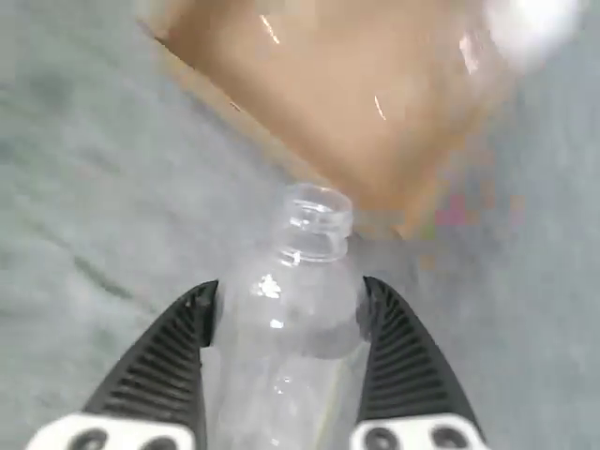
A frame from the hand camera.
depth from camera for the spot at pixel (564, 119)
Around 279 millimetres

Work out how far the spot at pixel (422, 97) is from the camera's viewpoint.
Around 283 millimetres

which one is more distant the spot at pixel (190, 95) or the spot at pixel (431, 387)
The spot at pixel (190, 95)

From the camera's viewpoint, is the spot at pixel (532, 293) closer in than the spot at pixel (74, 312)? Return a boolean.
False

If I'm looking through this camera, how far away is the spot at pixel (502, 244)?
Around 274 millimetres

